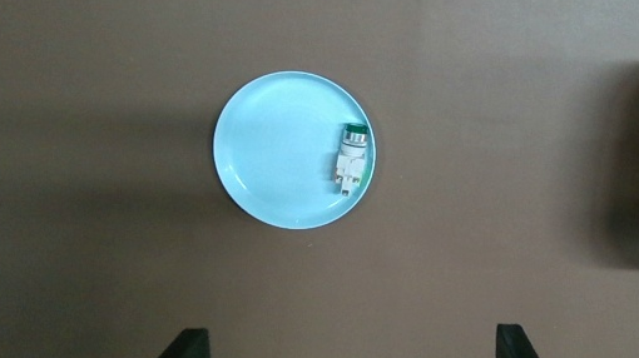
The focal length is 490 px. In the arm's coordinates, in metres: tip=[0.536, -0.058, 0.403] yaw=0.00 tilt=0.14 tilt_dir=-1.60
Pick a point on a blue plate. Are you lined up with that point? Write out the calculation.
Blue plate: at (280, 127)
Spot straight below the gripper: (379, 125)
Gap right in the image ≈ -0.115 m
Gap up in the image ≈ 0.001 m
Image right, in the arm's axes = (cos(yaw), sin(yaw)) = (cos(0.00), sin(0.00)) = (1.000, 0.000)
Image up, in the arm's axes = (-sin(yaw), cos(yaw)) = (0.000, 1.000)
Move = gap right × image right + gap up × image up = -0.115 × (1.000, 0.000) + 0.001 × (0.000, 1.000) = (-0.115, 0.001) m
New position = tip + move = (0.536, -0.058) + (-0.115, 0.001) = (0.421, -0.057) m
Length of the move = √((-0.115)² + 0.001²) = 0.115 m
Lined up (within 0.02 m)? 0.115 ≥ 0.02, so no
